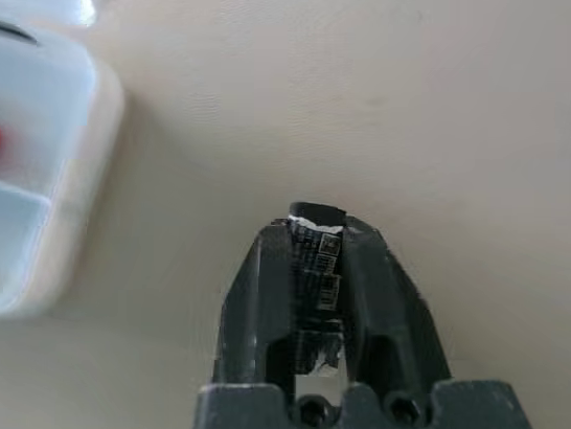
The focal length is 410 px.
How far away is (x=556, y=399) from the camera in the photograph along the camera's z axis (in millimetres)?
114

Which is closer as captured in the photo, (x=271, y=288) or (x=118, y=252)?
(x=271, y=288)

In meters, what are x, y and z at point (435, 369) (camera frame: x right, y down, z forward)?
(0.027, 0.028, 0.075)

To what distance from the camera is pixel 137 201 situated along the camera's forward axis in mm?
131

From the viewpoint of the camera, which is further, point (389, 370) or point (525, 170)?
point (525, 170)

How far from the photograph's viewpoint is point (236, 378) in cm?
7.3

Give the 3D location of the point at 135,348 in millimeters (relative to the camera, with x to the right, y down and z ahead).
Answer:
(-45, 40, 123)

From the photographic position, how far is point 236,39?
136 mm

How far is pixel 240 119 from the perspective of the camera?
0.132m

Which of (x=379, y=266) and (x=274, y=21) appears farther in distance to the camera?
(x=274, y=21)

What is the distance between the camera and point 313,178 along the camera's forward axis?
0.127m

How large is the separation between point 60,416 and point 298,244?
88mm

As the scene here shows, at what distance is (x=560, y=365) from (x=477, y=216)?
0.153 feet

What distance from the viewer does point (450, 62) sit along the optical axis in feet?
0.423

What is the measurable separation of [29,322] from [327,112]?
114 millimetres

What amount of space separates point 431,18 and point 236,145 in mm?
75

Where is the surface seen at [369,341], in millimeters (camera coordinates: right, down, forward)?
(17, 25, 81)

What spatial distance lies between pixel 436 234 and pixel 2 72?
15.0 centimetres

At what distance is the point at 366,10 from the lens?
0.133m

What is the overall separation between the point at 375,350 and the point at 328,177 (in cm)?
5.9

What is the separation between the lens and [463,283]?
121mm
